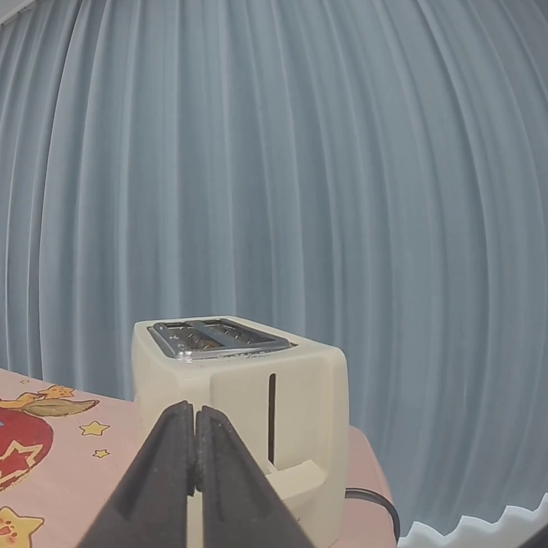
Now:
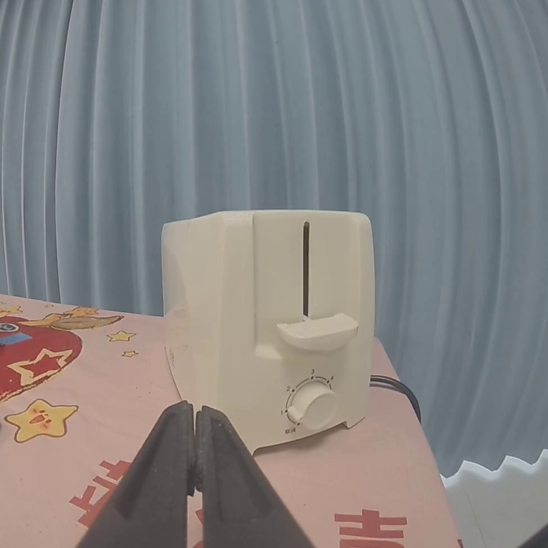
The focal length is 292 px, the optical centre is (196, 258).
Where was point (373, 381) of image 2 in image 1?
[349, 493]
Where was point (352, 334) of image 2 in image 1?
[320, 488]
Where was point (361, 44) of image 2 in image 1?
[344, 108]
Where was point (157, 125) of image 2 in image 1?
[142, 189]
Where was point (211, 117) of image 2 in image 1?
[195, 183]
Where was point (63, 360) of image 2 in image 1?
[32, 458]
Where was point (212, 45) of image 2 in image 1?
[197, 110]
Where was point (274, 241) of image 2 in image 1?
[236, 395]
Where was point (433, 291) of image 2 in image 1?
[422, 353]
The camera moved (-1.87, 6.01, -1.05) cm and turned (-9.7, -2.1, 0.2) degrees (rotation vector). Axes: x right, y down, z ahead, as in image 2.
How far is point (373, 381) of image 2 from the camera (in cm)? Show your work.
Same point in image 1: (349, 493)
Lens distortion: too large to triangulate
Depth by eye ≈ 24.0 cm
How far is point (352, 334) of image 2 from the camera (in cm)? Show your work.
Same point in image 1: (320, 488)
Lens distortion: too large to triangulate
Depth by eye ≈ 15.5 cm
